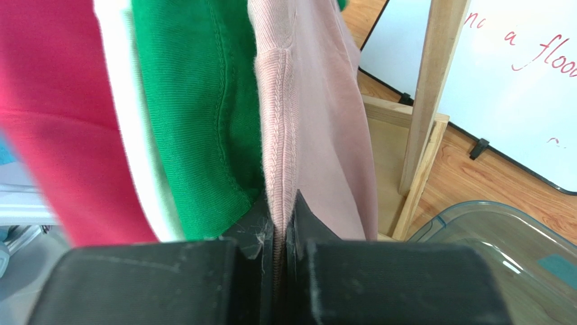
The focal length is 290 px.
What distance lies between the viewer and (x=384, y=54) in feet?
1.806

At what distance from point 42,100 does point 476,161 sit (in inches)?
21.89

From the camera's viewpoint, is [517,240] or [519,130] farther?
[519,130]

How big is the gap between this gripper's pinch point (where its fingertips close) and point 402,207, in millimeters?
390

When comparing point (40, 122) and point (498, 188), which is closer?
point (40, 122)

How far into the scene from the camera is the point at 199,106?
118 millimetres

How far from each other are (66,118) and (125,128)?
0.044m

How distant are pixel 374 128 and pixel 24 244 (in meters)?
0.852

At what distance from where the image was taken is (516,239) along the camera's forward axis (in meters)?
0.384

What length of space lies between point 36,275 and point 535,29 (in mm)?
1044

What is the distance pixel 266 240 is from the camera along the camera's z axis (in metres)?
0.081

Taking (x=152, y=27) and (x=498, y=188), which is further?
(x=498, y=188)

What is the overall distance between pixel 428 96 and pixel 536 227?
0.268 m

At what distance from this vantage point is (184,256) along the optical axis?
33 millimetres

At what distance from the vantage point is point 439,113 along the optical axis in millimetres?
498

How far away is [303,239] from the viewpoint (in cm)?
8.1

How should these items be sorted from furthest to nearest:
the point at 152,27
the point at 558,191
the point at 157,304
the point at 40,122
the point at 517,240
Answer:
the point at 558,191 > the point at 517,240 > the point at 40,122 > the point at 152,27 > the point at 157,304

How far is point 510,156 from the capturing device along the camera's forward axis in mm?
443

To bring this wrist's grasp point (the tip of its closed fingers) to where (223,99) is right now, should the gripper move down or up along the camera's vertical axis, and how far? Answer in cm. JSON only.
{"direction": "up", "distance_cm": 4.4}

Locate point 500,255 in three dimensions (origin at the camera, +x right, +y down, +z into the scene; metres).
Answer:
(0.314, 0.137, 0.419)

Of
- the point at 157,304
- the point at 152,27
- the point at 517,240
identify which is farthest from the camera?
the point at 517,240

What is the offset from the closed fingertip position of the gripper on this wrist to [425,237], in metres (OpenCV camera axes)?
(0.190, 0.084, 0.238)

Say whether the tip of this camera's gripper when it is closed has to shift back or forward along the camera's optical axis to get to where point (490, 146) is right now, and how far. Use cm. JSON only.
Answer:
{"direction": "forward", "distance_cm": 30.9}

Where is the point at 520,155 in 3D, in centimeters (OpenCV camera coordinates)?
(35.8, -0.9, 43.6)

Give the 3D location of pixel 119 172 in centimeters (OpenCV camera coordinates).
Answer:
(-8.6, 0.6, 15.0)

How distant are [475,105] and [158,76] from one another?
50.6cm

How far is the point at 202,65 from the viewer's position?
117 millimetres
